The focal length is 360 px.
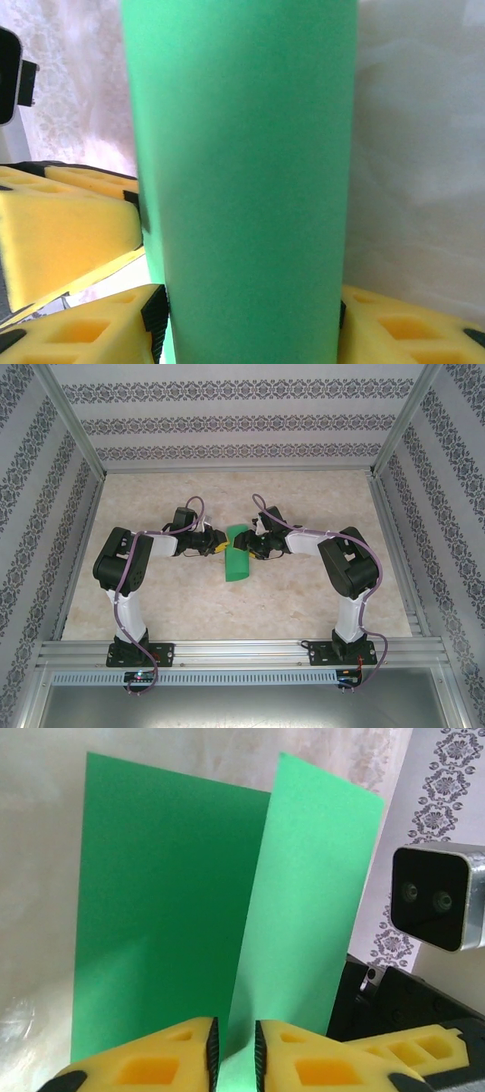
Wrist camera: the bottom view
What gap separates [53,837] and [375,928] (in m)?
0.677

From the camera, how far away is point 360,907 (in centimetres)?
68.9

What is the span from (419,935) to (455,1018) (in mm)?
38

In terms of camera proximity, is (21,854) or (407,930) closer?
(21,854)

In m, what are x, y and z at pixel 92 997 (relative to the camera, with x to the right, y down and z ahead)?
(-0.043, 0.025, 0.101)

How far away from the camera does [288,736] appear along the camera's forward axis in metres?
0.164

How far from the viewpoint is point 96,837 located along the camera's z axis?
85 mm

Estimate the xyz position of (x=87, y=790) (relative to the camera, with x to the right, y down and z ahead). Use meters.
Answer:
(-0.035, -0.027, 0.079)

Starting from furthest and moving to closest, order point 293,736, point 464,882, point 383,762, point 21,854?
point 383,762 > point 293,736 > point 464,882 > point 21,854

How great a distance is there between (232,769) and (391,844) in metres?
0.593

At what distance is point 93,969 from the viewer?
0.098m

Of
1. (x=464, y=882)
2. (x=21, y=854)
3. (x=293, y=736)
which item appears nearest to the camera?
(x=21, y=854)

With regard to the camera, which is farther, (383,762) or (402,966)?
(402,966)

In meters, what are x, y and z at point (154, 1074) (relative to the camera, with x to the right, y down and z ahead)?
(-0.018, 0.034, 0.073)

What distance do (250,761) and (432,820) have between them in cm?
59.0

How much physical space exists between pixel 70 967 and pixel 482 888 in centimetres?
14.7

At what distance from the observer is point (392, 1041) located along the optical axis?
11.6cm

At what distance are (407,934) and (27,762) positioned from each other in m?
0.167

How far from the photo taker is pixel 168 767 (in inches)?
3.95

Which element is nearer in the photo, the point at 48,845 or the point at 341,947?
the point at 48,845

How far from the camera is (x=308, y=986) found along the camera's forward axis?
0.394 ft

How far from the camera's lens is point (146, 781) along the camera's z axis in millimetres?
93

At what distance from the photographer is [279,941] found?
10.3 cm
